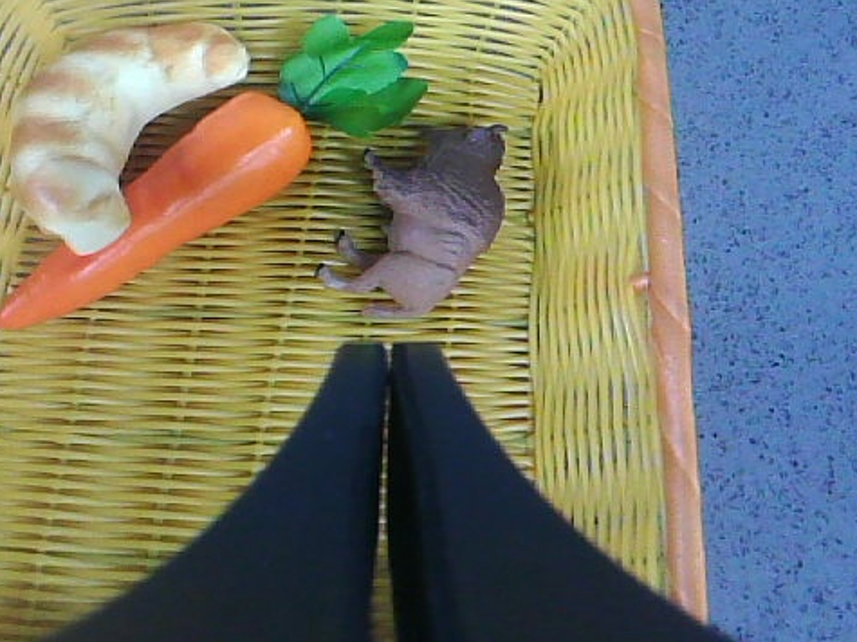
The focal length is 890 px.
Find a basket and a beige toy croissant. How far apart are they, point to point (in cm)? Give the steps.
Basket: at (9, 475), depth ≈ 33.5 cm
Beige toy croissant: at (87, 105), depth ≈ 34.1 cm
Gap in the image plane ≈ 14.1 cm
Depth gap = 34.1 - 33.5 = 0.6 cm
Distance = √(gap in the image plane² + depth gap²) = √(14.1² + 0.6²) = 14.1 cm
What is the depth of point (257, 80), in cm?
39.0
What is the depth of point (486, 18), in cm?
39.4
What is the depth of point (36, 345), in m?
0.355
